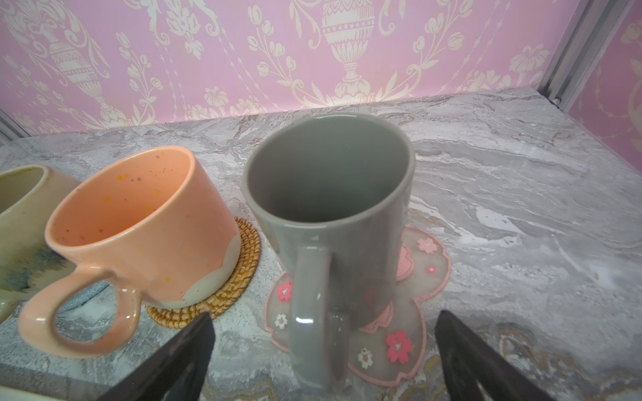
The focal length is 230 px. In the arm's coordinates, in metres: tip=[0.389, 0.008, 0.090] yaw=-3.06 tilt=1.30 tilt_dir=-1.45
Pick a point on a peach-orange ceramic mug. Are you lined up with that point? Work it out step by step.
Peach-orange ceramic mug: pixel (143, 226)
Going straight down, the gripper lands at: (320, 324)
Gap right in the image ≈ -0.094 m
Gap up in the image ≈ 0.045 m
Image right, in the arm's axes = (cos(yaw), sin(yaw)) = (cos(-3.06), sin(-3.06)) = (-0.997, -0.082)
Image up, in the arm's axes = (-sin(yaw), cos(yaw)) = (0.082, -0.997)
Move = gap right × image right + gap up × image up = -0.094 × (-0.997, -0.082) + 0.045 × (0.082, -0.997) = (0.097, -0.037) m
Goal = tip + move = (0.389, 0.008) + (0.097, -0.037) = (0.486, -0.029) m
Distance to move = √(0.097² + (-0.037)²) = 0.104 m
Lined up (within 0.02 m)? 0.104 ≥ 0.02, so no
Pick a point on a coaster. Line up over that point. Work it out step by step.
Coaster: pixel (170, 318)
Going straight down, the gripper lands at: (320, 324)
Gap right in the image ≈ -0.135 m
Gap up in the image ≈ 0.038 m
Image right, in the arm's axes = (cos(yaw), sin(yaw)) = (cos(-3.06), sin(-3.06)) = (-0.997, -0.082)
Image up, in the arm's axes = (-sin(yaw), cos(yaw)) = (0.082, -0.997)
Move = gap right × image right + gap up × image up = -0.135 × (-0.997, -0.082) + 0.038 × (0.082, -0.997) = (0.138, -0.027) m
Goal = tip + move = (0.389, 0.008) + (0.138, -0.027) = (0.527, -0.019) m
Distance to move = √(0.138² + (-0.027)²) = 0.141 m
Lined up to begin with (within 0.02 m)? 0.141 ≥ 0.02, so no
